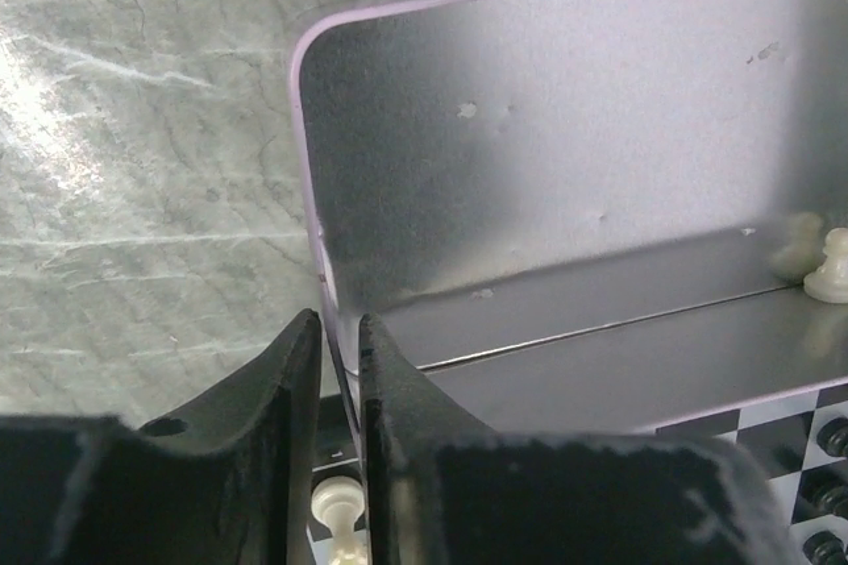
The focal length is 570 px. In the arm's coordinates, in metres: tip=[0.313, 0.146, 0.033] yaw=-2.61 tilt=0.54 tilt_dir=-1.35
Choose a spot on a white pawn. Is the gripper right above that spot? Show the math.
White pawn: pixel (831, 285)
Going straight down, the gripper lands at: (328, 281)
Gap right in the image ≈ 0.172 m
Gap up in the image ≈ -0.008 m
Image right, in the arm's axes = (cos(yaw), sin(yaw)) = (cos(-2.61), sin(-2.61)) = (-0.862, -0.507)
Image up, in the arm's axes = (-sin(yaw), cos(yaw)) = (0.507, -0.862)
Move = gap right × image right + gap up × image up = 0.172 × (-0.862, -0.507) + (-0.008) × (0.507, -0.862) = (-0.152, -0.080) m
New position = tip + move = (0.313, 0.146) + (-0.152, -0.080) = (0.161, 0.066) m
Distance to move = √((-0.152)² + (-0.080)²) = 0.172 m
Lined up (within 0.02 m)? 0.172 ≥ 0.02, so no
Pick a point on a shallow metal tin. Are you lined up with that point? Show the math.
Shallow metal tin: pixel (580, 133)
Going straight down, the gripper lands at: (328, 281)
Gap right in the image ≈ 0.074 m
Gap up in the image ≈ 0.043 m
Image right, in the arm's axes = (cos(yaw), sin(yaw)) = (cos(-2.61), sin(-2.61)) = (-0.862, -0.507)
Image up, in the arm's axes = (-sin(yaw), cos(yaw)) = (0.507, -0.862)
Move = gap right × image right + gap up × image up = 0.074 × (-0.862, -0.507) + 0.043 × (0.507, -0.862) = (-0.042, -0.075) m
New position = tip + move = (0.313, 0.146) + (-0.042, -0.075) = (0.271, 0.071) m
Distance to move = √((-0.042)² + (-0.075)²) = 0.086 m
Lined up (within 0.02 m)? 0.086 ≥ 0.02, so no
